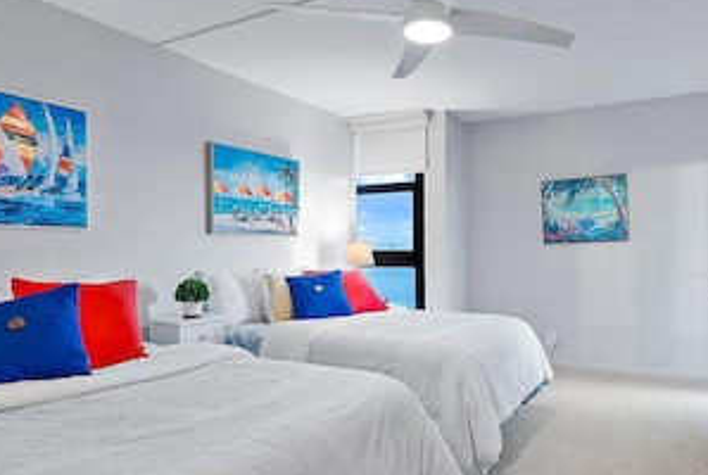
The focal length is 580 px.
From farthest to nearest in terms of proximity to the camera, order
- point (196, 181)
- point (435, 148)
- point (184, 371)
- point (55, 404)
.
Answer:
point (435, 148) → point (196, 181) → point (184, 371) → point (55, 404)

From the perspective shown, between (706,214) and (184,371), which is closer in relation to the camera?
(184,371)

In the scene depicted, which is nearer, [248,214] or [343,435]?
[343,435]

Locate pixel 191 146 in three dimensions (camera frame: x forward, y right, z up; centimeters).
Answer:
(413, -111, 62)

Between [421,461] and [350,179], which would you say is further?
[350,179]

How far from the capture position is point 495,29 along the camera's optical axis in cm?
266

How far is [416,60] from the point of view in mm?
2955

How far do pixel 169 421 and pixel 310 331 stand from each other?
1758 millimetres

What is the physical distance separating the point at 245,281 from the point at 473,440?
212cm

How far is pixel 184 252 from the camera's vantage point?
159 inches

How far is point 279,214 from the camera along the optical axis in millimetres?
4887

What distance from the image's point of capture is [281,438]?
1.64m

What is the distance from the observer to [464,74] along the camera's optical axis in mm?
4444

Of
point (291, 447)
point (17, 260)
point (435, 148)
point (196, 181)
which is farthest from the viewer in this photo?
point (435, 148)

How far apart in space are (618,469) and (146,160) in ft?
10.9

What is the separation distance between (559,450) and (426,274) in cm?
249

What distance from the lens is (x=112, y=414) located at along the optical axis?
1868 millimetres

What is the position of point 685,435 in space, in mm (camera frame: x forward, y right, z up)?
(3483, 2079, -1245)

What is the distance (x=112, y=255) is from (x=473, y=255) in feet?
12.2

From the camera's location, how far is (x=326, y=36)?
3670 millimetres

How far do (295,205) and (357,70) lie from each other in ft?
4.31

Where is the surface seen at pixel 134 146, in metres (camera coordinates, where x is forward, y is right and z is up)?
(3.72, -1.35, 0.56)

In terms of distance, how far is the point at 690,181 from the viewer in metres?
4.96
